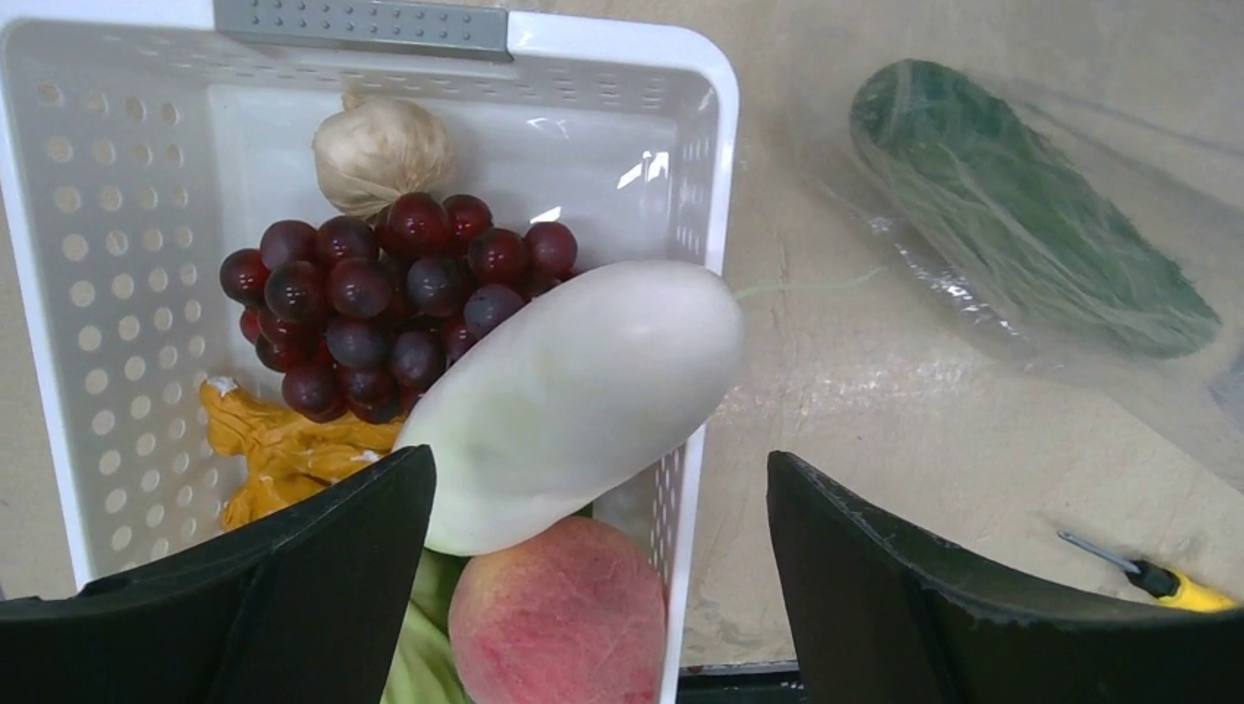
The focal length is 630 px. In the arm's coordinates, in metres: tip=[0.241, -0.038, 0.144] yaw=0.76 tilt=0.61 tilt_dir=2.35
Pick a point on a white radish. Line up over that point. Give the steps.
White radish: at (588, 385)
Going straight down, the gripper lands at: (602, 436)
Gap right in the picture ≈ -0.003 m
Gap up in the picture ≈ 0.014 m
Picture right, in the arm's axes = (cos(yaw), sin(yaw)) = (cos(0.76), sin(0.76)) = (0.725, 0.689)
Picture up, in the arm's axes = (-sin(yaw), cos(yaw)) = (-0.689, 0.725)
Move = gap right × picture right + gap up × picture up = -0.003 × (0.725, 0.689) + 0.014 × (-0.689, 0.725) = (-0.012, 0.008) m
Target = tip + move = (0.241, -0.038) + (-0.012, 0.008) = (0.229, -0.030) m
Length of the move = √((-0.012)² + 0.008²) = 0.014 m
Lined up before moving (within 0.02 m)? 0.014 < 0.02, so yes
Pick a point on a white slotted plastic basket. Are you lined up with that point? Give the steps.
White slotted plastic basket: at (170, 96)
Going straight down, the gripper lands at: (602, 436)
Gap right in the picture ≈ -0.164 m
Gap up in the picture ≈ 0.097 m
Picture right, in the arm's axes = (cos(yaw), sin(yaw)) = (cos(0.76), sin(0.76)) = (0.725, 0.689)
Picture up, in the arm's axes = (-sin(yaw), cos(yaw)) = (-0.689, 0.725)
Move = gap right × picture right + gap up × picture up = -0.164 × (0.725, 0.689) + 0.097 × (-0.689, 0.725) = (-0.186, -0.043) m
Target = tip + move = (0.241, -0.038) + (-0.186, -0.043) = (0.055, -0.081) m
Length of the move = √((-0.186)² + (-0.043)²) = 0.191 m
Lined up (within 0.02 m)? 0.191 ≥ 0.02, so no
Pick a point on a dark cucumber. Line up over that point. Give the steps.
Dark cucumber: at (1039, 241)
Going straight down, the gripper lands at: (602, 436)
Gap right in the picture ≈ 0.179 m
Gap up in the picture ≈ 0.046 m
Picture right, in the arm's axes = (cos(yaw), sin(yaw)) = (cos(0.76), sin(0.76)) = (0.725, 0.689)
Picture up, in the arm's axes = (-sin(yaw), cos(yaw)) = (-0.689, 0.725)
Move = gap right × picture right + gap up × picture up = 0.179 × (0.725, 0.689) + 0.046 × (-0.689, 0.725) = (0.098, 0.157) m
Target = tip + move = (0.241, -0.038) + (0.098, 0.157) = (0.339, 0.119) m
Length of the move = √(0.098² + 0.157²) = 0.185 m
Lined up before moving (within 0.02 m)? 0.185 ≥ 0.02, so no
